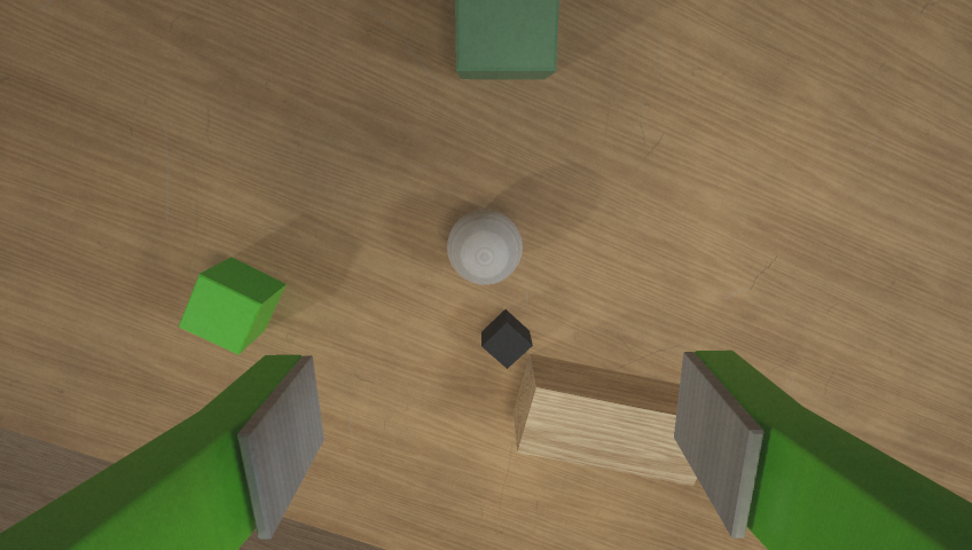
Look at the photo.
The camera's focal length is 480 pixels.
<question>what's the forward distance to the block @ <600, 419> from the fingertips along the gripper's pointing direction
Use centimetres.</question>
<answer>Approximately 13.1 cm.</answer>
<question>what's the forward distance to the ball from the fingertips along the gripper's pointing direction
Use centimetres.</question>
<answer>Approximately 13.0 cm.</answer>
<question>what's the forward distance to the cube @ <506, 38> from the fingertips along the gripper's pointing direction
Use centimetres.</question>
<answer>Approximately 12.6 cm.</answer>
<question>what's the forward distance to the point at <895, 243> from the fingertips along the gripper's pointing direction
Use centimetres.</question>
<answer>Approximately 17.4 cm.</answer>
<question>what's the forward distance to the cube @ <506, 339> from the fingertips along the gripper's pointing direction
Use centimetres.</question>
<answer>Approximately 15.0 cm.</answer>
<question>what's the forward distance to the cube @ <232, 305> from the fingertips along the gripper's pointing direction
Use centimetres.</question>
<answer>Approximately 13.4 cm.</answer>
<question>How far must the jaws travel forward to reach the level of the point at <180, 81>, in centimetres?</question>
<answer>16.7 cm in the pointing direction.</answer>
